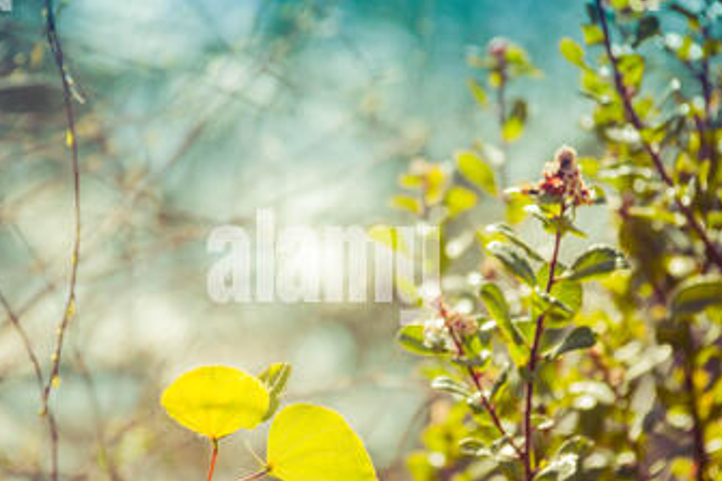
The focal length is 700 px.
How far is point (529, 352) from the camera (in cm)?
28.9
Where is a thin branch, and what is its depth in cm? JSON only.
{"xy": [526, 415], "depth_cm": 28.1}
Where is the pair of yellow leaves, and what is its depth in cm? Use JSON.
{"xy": [289, 441], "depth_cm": 24.5}
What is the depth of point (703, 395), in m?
0.37
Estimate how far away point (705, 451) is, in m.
0.37
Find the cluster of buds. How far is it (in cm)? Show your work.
Location: (563, 180)
Opposite edges: (546, 162), (589, 203)
Apparent size = sqrt((589 - 546)^2 + (203 - 162)^2) = 59 px
Actual size: about 2.3 cm
Distance from the camera = focal length * actual size / apparent size = 700 * 2.3 / 59 = 27.3 cm
